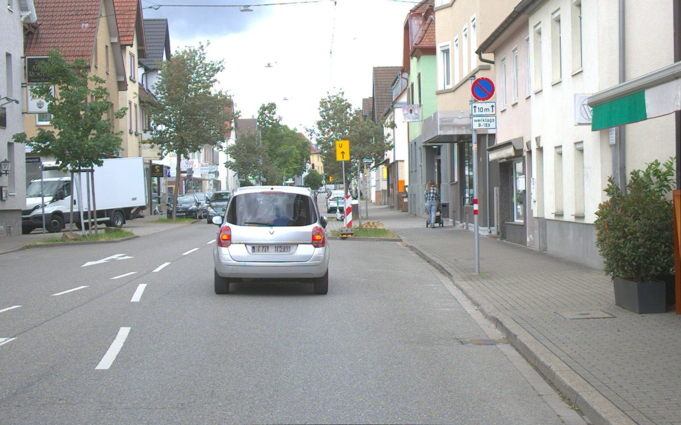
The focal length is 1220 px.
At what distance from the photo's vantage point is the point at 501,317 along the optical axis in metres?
14.1

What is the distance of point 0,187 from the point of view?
4118 cm

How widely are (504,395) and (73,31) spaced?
5185 centimetres

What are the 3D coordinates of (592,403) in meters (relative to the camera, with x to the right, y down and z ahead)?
(1.73, 1.32, 8.25)

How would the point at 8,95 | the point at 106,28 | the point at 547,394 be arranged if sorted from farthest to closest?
the point at 106,28 > the point at 8,95 > the point at 547,394

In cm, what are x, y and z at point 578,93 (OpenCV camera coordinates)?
(438, -208, 2215)

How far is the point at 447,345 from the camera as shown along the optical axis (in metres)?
12.2

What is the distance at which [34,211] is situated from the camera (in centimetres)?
4502

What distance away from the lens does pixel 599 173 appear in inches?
809

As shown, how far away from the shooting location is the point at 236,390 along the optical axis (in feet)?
30.7

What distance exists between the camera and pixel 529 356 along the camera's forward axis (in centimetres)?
1143

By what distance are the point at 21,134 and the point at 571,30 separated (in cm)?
2516

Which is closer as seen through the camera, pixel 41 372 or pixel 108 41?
pixel 41 372

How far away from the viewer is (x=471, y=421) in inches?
317

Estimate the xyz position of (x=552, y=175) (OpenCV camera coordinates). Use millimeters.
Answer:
(4515, -679, 25593)

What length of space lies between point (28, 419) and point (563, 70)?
56.6ft

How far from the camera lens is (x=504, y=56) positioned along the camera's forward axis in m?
35.6

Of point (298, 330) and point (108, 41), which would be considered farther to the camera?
point (108, 41)

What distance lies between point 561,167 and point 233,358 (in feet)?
46.8

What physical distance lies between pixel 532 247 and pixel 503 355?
16.5 metres

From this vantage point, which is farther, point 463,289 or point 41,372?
point 463,289

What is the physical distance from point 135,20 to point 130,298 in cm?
5500

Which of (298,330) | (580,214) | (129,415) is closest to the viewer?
(129,415)
